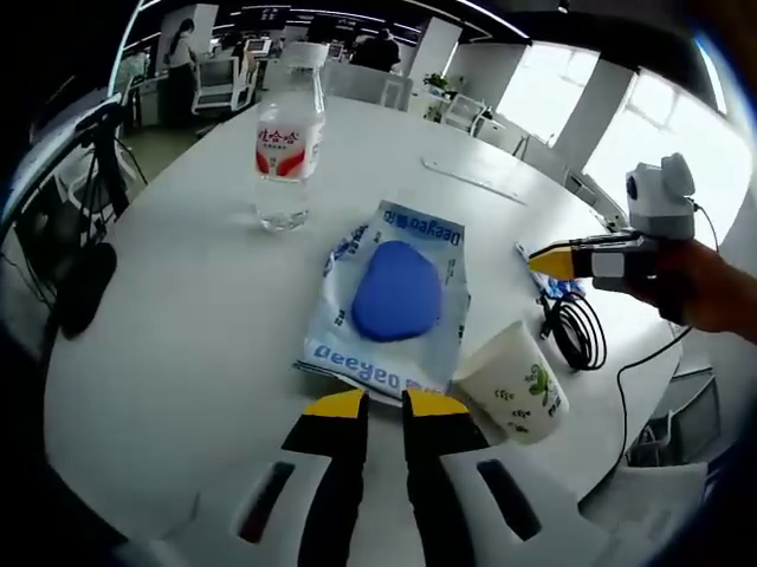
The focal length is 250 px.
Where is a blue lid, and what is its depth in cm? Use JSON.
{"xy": [396, 297], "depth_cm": 20.4}
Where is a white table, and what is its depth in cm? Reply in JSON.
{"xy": [176, 319], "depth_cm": 13.9}
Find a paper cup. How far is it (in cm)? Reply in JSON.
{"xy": [515, 383], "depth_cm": 13.4}
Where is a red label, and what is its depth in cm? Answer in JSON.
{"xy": [288, 148], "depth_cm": 16.0}
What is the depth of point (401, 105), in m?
0.87
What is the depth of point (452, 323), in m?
0.21
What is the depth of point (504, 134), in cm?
278.5
